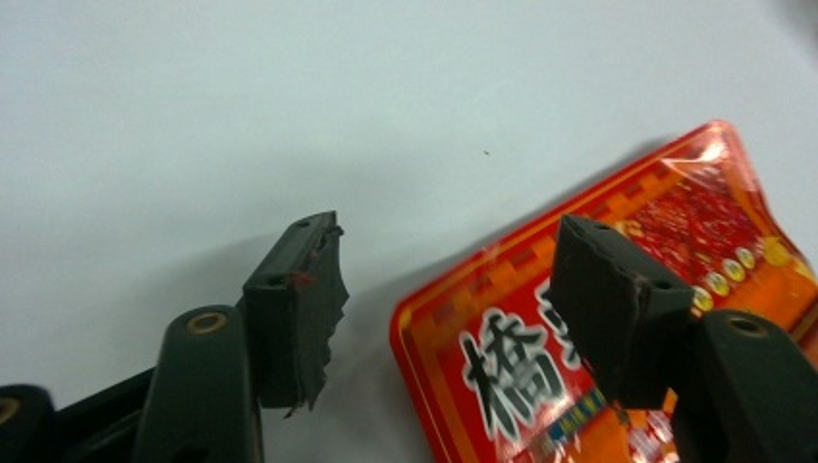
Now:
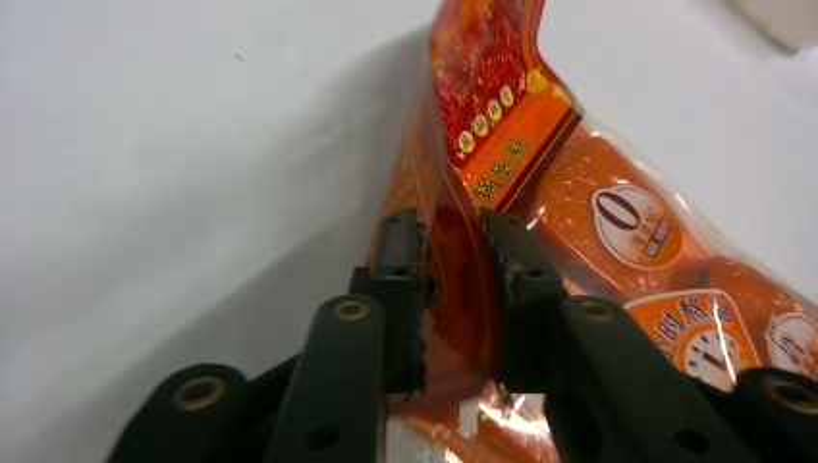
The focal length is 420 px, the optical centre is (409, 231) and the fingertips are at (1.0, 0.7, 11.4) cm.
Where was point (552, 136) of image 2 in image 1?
[798, 320]
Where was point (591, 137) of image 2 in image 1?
out of view
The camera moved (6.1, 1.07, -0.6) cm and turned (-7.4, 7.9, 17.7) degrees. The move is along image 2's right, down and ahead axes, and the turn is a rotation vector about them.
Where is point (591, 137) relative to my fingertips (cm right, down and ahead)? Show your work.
Same point in image 1: out of view, so can't triangulate
Depth ~ 17.6 cm
Right of the camera = (x - centre x) * depth / focal length = (591 - 409) * 17.6 / 420 = 7.6 cm
Down from the camera = (y - centre y) * depth / focal length = (137 - 231) * 17.6 / 420 = -3.9 cm
From the fingertips = (right, down, depth) - fingertips = (7.6, -3.9, 17.6) - (1.0, 0.7, 11.4) = (6.6, -4.6, 6.2) cm
Between the fingers? no
